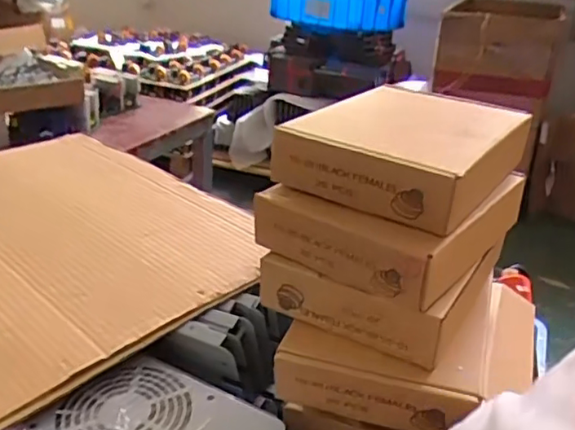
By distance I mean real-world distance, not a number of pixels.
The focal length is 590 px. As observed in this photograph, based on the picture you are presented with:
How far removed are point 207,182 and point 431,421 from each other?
1.301m

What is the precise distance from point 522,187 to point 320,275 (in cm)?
18.0

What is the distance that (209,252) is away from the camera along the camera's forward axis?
540mm

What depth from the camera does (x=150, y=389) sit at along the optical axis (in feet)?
1.392

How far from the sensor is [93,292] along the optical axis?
487 millimetres

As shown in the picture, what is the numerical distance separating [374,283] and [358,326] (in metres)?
0.038

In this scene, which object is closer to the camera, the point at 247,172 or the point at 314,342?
the point at 314,342

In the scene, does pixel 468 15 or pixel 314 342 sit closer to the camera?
pixel 314 342

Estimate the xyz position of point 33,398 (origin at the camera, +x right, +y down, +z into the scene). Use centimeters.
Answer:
(-16.6, 12.0, 39.0)

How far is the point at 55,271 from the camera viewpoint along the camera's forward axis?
50.8cm

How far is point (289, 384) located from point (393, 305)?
0.089m

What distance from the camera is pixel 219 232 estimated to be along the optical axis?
1.879 ft

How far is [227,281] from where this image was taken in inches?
19.83

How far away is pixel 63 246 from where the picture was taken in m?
0.542

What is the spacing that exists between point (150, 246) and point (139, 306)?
94mm

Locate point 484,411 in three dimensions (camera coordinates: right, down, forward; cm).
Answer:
(10.3, 10.3, 30.5)

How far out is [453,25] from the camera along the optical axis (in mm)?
2373

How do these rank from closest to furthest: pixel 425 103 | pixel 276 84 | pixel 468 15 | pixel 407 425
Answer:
pixel 407 425
pixel 425 103
pixel 468 15
pixel 276 84

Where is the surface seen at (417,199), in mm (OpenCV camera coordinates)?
(78, -9, 355)

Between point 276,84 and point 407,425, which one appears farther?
point 276,84

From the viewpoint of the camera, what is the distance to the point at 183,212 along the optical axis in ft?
2.005

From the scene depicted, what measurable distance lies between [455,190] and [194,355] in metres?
0.246

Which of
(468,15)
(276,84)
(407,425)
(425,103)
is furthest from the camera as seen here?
(276,84)
